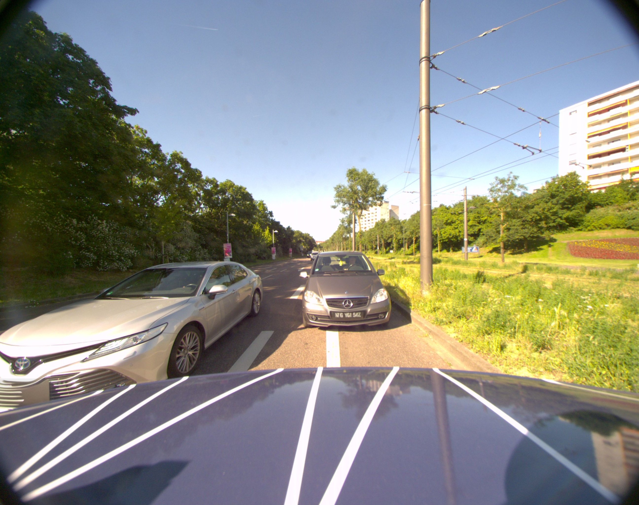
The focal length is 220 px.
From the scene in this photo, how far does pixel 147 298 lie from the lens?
4.14 meters

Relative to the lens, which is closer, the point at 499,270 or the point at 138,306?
the point at 138,306

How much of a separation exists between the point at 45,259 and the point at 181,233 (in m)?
11.7

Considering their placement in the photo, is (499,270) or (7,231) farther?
(499,270)

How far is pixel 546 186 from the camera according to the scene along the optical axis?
36025 millimetres

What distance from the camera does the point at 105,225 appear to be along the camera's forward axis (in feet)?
49.4

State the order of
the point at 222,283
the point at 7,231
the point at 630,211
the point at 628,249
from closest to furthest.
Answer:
1. the point at 222,283
2. the point at 7,231
3. the point at 628,249
4. the point at 630,211

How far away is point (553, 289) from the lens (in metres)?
7.00

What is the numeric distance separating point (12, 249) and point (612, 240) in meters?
57.7

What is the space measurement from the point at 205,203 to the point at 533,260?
4334 centimetres

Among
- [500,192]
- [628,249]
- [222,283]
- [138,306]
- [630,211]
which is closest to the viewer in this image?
[138,306]

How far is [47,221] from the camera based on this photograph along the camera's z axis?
43.3 feet

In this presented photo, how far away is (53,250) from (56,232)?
1.43m

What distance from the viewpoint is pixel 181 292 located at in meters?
4.45

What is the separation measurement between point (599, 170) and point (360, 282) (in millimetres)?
91042

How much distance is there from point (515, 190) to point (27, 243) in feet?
104

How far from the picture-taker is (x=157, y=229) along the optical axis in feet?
60.9

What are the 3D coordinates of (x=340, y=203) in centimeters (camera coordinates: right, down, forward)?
(178, -471, 2047)

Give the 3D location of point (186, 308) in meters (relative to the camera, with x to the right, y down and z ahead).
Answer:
(-1.94, 0.77, 3.24)

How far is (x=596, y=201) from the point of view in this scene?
118 ft

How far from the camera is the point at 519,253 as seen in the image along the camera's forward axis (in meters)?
34.9

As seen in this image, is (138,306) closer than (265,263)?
Yes

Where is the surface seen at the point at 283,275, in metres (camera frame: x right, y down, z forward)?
(-2.87, 1.57, 17.19)
